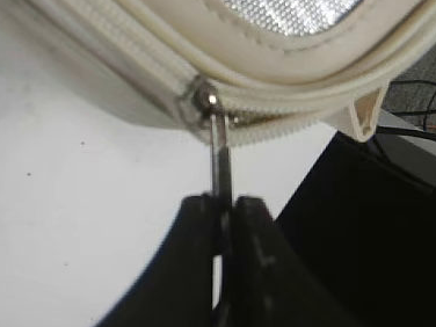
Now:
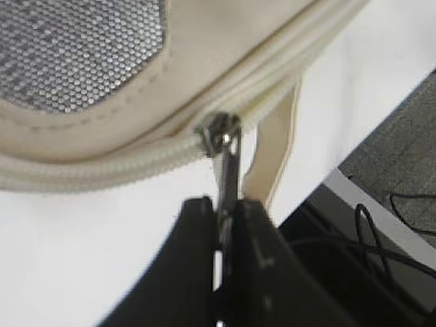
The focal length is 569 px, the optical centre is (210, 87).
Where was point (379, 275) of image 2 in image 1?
[379, 157]
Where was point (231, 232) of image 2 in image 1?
on the gripper
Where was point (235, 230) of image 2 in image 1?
on the gripper
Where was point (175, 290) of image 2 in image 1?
on the gripper
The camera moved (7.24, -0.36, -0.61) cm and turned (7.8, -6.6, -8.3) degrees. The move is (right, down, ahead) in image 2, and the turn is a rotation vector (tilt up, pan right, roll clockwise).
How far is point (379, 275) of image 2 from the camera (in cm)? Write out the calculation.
Same point in image 1: (379, 157)
Lens distortion: small
With the camera's turn undone = (379, 157) rotated by (-7.8, 6.6, 8.3) degrees = (441, 273)
Shift in x = 441 - 379 = 62 px
Pixels from centre = 441 - 210 = 231 px
Depth = (focal length * move right - pixels from centre * move ahead) / shift = (569 * 7.24 - 231 * (-0.61)) / 62 = (4119.56 - (-140.91)) / 62 = 4260.47 / 62 = 68.7 cm
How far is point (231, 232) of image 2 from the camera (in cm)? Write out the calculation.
Same point in image 1: it moves with the camera, so can't triangulate
Estimated depth: about 10.5 cm
